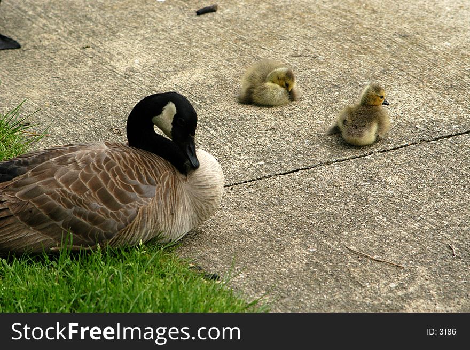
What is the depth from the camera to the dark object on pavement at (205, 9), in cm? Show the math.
Opposite edges: (195, 12), (218, 7)
Physical span across the line of sight ~ 24.9 cm
Span in pixels = sqrt((218 - 195)**2 + (12 - 7)**2) = 24 px
Focal length ~ 1310 px
Distance from the camera = focal length * physical span / span in pixels = 1310 * 24.9 / 24 = 1359.1 cm
